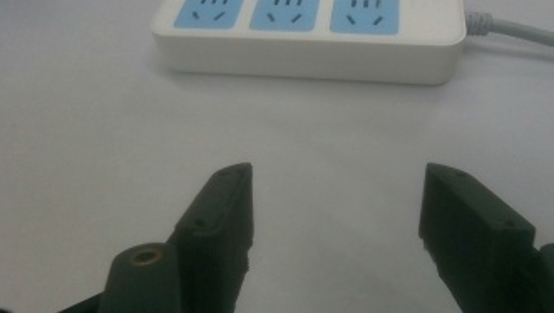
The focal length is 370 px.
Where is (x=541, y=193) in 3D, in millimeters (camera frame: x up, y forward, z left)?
(-17, 155, -120)

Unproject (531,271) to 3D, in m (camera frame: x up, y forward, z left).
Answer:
(-0.022, 0.063, -0.047)

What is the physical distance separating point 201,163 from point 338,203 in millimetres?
72

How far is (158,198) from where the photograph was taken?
180 mm

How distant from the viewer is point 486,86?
191 millimetres

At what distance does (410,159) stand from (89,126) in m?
0.17

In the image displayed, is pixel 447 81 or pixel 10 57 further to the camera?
pixel 10 57

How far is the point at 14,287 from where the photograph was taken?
0.540ft

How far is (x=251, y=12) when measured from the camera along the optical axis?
0.655 feet

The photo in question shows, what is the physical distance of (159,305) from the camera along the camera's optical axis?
0.06 metres

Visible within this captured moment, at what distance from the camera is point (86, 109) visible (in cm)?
21.8

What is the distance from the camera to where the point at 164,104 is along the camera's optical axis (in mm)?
213

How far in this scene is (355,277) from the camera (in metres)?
0.15

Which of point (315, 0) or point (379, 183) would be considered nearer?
point (379, 183)

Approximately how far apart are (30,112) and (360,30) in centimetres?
19.2

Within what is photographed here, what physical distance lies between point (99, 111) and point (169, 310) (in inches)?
7.35

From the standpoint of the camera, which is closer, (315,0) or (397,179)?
(397,179)

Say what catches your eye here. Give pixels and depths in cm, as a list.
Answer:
- power strip (312, 22): 19.0 cm
